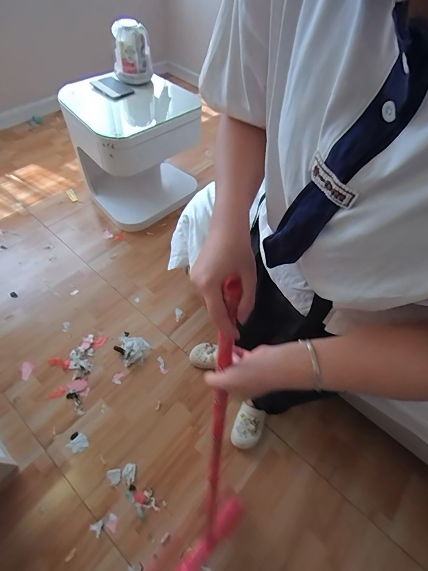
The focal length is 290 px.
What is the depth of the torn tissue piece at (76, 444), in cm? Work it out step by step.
Opposite edges: (69, 448), (86, 436)
Real size ≈ 7.6 cm
Apparent size = √((86 − 69)² + (448 − 436)²) = 21 px
Distance from the camera = focal length × real size ÷ apparent size = 290 × 7.6 ÷ 21 = 105.0 cm
